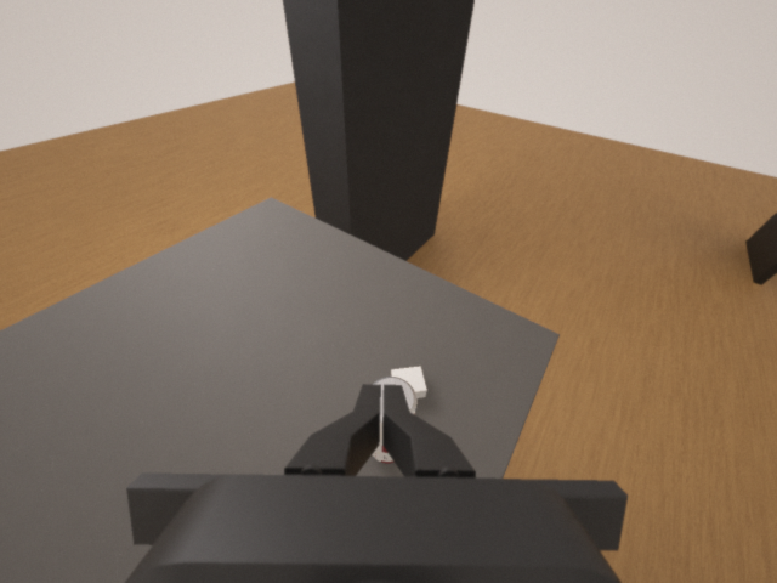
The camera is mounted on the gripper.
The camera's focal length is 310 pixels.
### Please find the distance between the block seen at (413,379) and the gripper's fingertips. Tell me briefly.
That's about 34 cm.

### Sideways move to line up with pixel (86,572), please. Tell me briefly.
Just about 31 cm left.

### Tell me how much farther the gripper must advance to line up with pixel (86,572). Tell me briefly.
14 cm or so.

